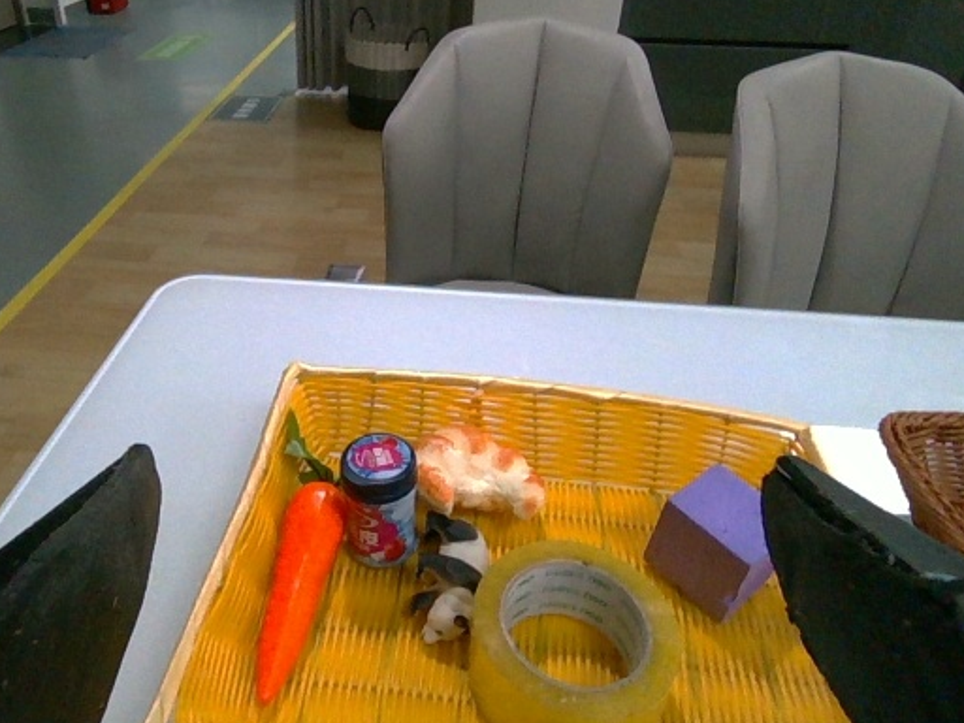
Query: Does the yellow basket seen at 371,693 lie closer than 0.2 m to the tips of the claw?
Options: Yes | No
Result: No
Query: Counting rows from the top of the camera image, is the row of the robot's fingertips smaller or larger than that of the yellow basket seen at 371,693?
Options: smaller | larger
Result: smaller
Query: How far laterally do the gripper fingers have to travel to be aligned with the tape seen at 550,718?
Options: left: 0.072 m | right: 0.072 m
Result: right: 0.072 m
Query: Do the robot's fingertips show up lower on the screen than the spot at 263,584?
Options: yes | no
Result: no
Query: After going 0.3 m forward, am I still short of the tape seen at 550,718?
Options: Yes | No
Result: No
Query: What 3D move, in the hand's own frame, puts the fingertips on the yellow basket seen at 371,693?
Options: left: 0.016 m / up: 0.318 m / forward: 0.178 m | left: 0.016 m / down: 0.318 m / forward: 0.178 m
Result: left: 0.016 m / down: 0.318 m / forward: 0.178 m
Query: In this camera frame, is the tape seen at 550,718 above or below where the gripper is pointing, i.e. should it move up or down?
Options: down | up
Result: down
